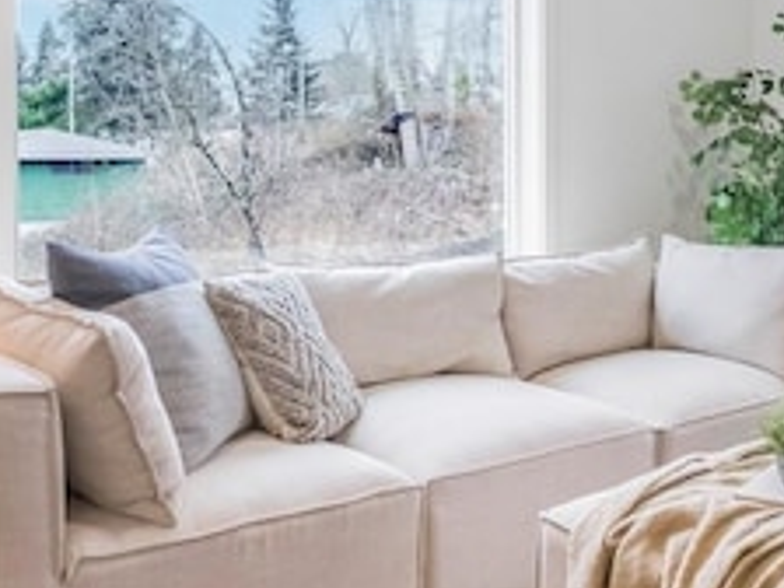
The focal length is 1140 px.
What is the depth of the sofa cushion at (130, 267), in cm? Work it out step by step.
Edge pixels: (46, 279), (197, 270)
Actual size ≈ 34.7 cm
Size in pixels = √((197 - 46)² + (279 - 270)²) = 151 px
Depth = focal length · actual size / size in pixels = 1140 · 34.7 / 151 = 262.0 cm
